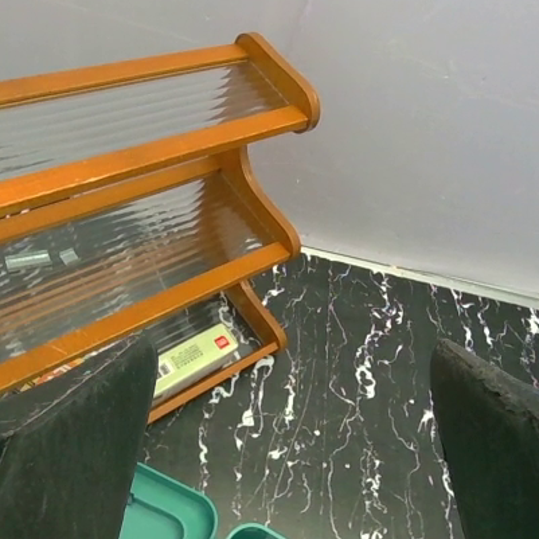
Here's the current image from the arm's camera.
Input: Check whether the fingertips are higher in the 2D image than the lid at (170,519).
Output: Yes
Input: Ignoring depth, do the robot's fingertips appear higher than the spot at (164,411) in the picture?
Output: Yes
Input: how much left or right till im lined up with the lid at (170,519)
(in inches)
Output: Left 3.9 inches
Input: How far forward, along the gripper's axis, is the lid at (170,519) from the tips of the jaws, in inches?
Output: 1.7 inches
